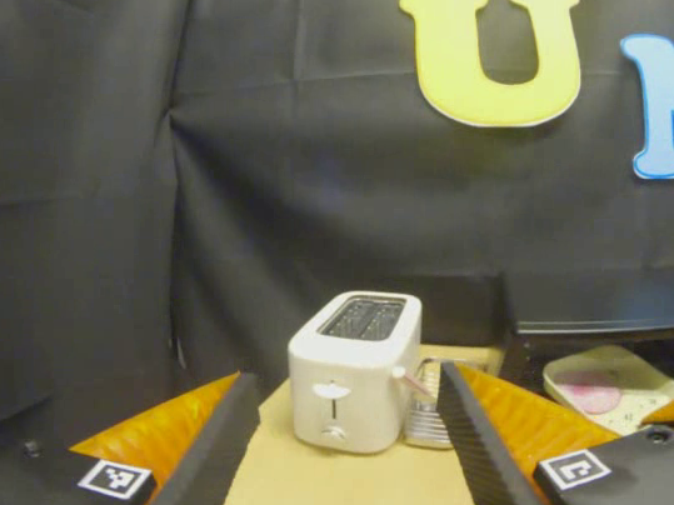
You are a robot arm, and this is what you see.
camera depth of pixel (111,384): 26 inches
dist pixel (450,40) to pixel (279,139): 16 inches
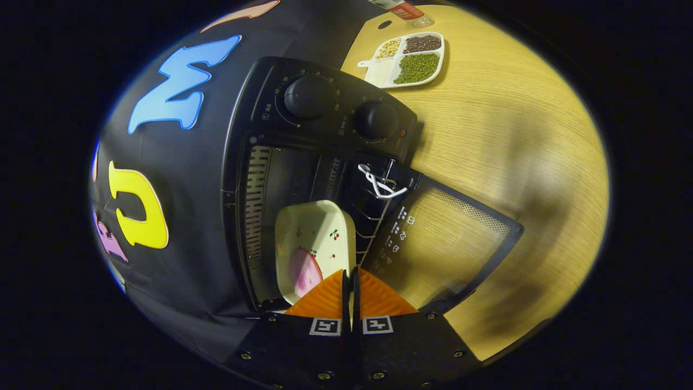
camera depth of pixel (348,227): 6 inches
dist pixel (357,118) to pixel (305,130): 2 inches
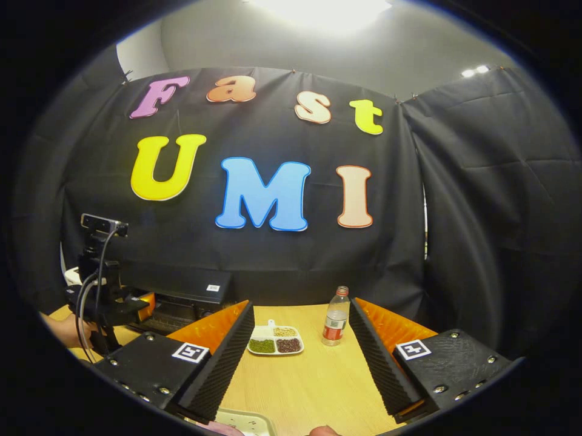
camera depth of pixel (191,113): 26 inches
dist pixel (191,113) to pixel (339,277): 40 inches
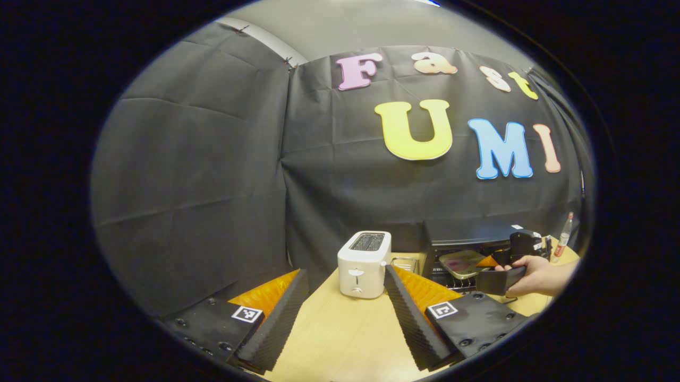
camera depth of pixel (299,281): 5 inches
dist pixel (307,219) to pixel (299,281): 30 inches
